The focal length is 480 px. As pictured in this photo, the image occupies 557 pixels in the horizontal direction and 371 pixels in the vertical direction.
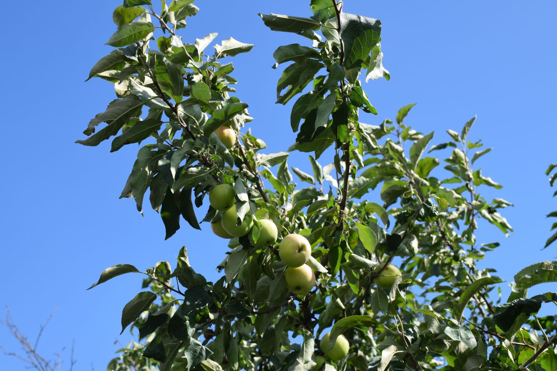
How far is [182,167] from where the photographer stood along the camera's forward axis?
7.30 feet

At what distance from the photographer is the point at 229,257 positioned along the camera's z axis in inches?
96.8

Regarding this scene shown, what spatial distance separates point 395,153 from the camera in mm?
3787

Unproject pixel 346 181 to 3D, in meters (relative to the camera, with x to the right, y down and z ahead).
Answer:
(0.37, -0.02, 2.59)

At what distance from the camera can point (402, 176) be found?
387 centimetres

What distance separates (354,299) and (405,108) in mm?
1754

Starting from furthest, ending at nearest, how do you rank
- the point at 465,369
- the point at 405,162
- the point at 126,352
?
the point at 126,352 → the point at 405,162 → the point at 465,369

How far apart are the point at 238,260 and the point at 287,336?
1137mm

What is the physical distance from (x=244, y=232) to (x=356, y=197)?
3.75ft

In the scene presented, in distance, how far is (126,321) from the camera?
7.65ft

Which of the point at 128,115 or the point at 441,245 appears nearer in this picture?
the point at 128,115

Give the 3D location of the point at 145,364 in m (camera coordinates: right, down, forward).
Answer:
(-1.41, 1.89, 5.05)

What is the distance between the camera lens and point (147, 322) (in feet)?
7.67

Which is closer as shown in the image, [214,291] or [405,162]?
[214,291]

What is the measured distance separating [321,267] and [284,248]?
0.83 ft

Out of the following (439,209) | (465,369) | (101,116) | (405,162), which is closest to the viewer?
(465,369)

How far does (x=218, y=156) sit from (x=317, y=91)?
1.82 feet

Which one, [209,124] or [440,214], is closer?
[209,124]

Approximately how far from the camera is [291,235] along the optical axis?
2.39 meters

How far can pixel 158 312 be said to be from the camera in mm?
2425

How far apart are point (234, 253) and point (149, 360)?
3.18 meters

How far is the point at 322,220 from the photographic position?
2.65 metres

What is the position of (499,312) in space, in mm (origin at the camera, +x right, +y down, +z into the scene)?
(851, 488, 1864)
